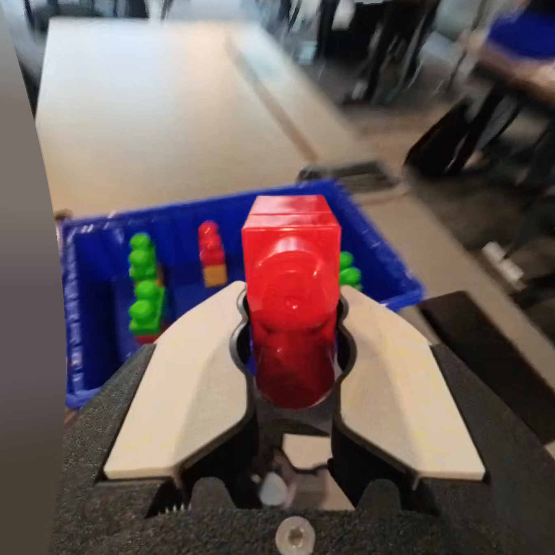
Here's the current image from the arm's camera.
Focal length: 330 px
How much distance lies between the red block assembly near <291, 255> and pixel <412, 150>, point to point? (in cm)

255.6 cm

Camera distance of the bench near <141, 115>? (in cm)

90.7 cm

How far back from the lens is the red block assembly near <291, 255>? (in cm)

9.2 cm

